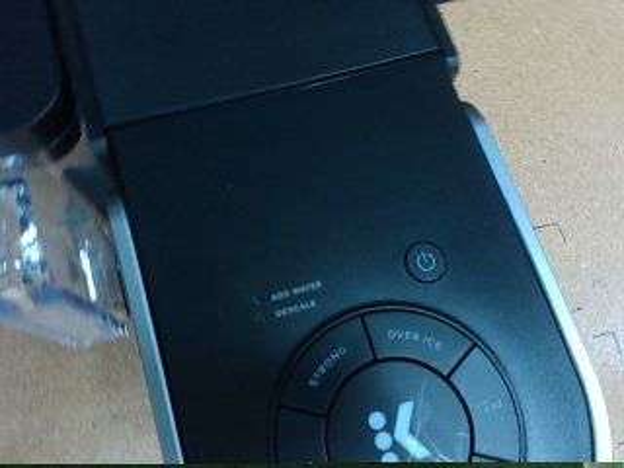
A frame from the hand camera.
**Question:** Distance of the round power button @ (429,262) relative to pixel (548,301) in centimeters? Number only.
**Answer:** 3.6

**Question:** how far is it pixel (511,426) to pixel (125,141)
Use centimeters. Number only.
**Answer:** 13.4

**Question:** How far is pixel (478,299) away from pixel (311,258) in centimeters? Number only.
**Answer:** 4.9

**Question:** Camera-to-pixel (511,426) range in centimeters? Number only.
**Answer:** 16.1

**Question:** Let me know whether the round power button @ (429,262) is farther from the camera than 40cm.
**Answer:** no

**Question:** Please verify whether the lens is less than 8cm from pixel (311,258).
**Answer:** no

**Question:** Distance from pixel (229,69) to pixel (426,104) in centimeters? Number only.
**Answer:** 6.2

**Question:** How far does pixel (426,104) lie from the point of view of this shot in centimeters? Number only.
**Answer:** 18.8

